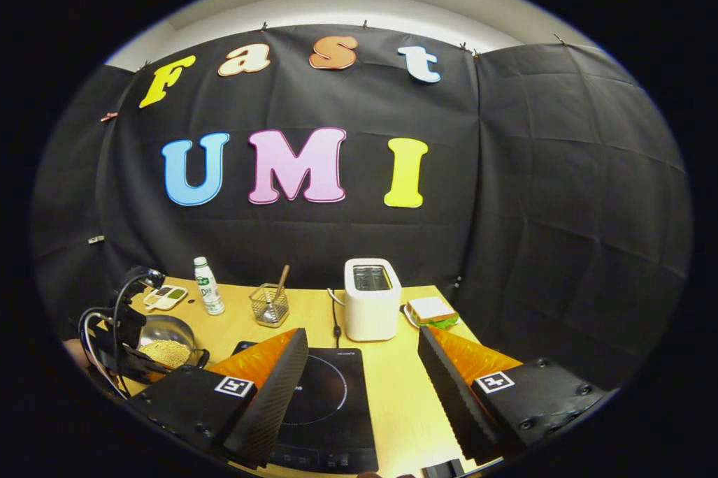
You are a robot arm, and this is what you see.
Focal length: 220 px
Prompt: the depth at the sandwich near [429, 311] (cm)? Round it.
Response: Approx. 56 centimeters.

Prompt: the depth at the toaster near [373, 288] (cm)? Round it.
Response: Approx. 52 centimeters.

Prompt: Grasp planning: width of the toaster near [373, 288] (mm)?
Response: Approx. 125 millimeters.

